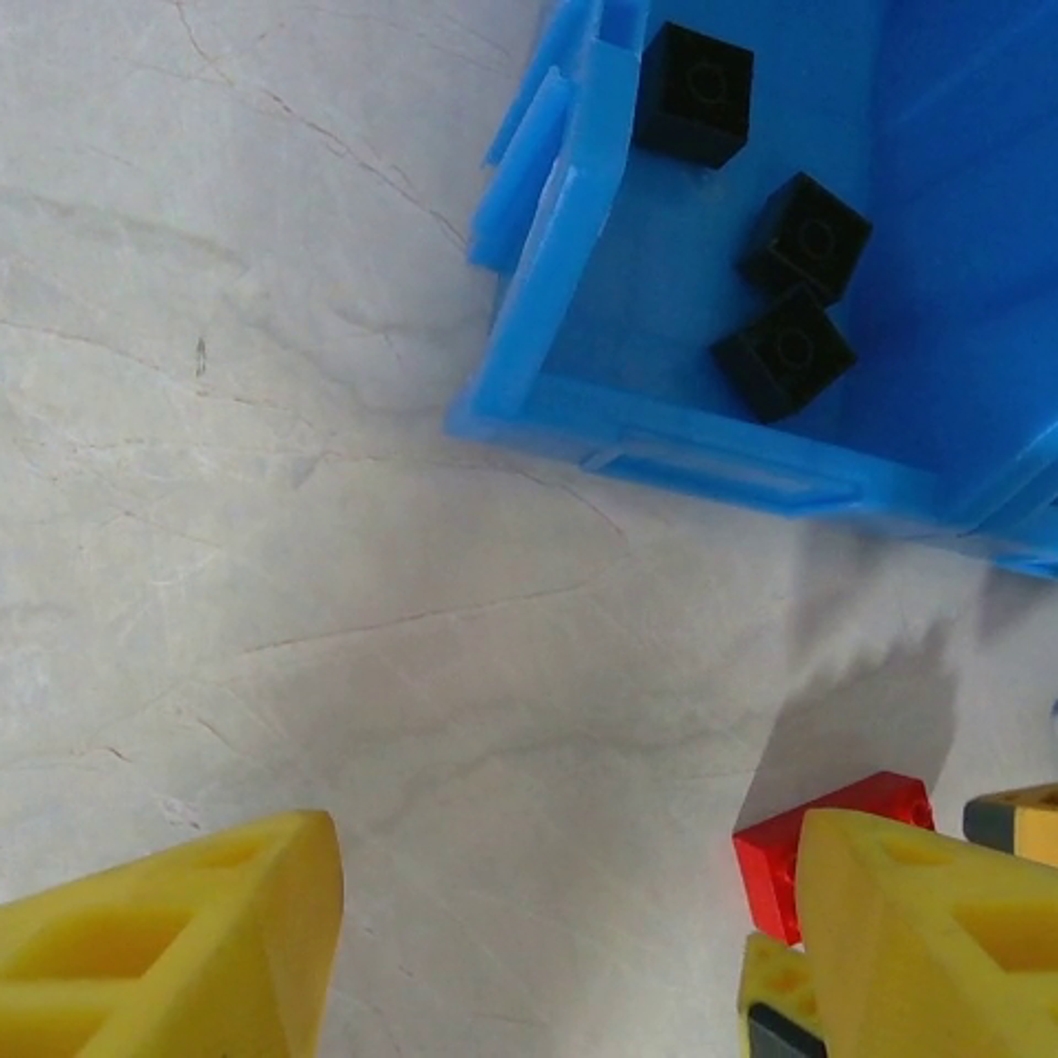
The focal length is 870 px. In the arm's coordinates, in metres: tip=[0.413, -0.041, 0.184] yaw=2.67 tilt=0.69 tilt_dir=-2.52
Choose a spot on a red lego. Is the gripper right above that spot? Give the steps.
Red lego: pixel (765, 847)
Where the gripper would land: (360, 736)
Error right in the picture ≈ 0.121 m
Error up in the picture ≈ -0.036 m
Picture right, in the arm's axes = (cos(yaw), sin(yaw)) = (cos(2.67), sin(2.67)) = (-0.891, 0.454)
Picture up, in the arm's axes = (-sin(yaw), cos(yaw)) = (-0.454, -0.891)
Move = error right · picture right + error up · picture up = 0.121 · (-0.891, 0.454) + (-0.036) · (-0.454, -0.891) = (-0.091, 0.087) m
Target = tip + move = (0.413, -0.041) + (-0.091, 0.087) = (0.322, 0.046) m
Distance to move = √((-0.091)² + 0.087²) = 0.126 m
Lined up (within 0.02 m)? 0.126 ≥ 0.02, so no
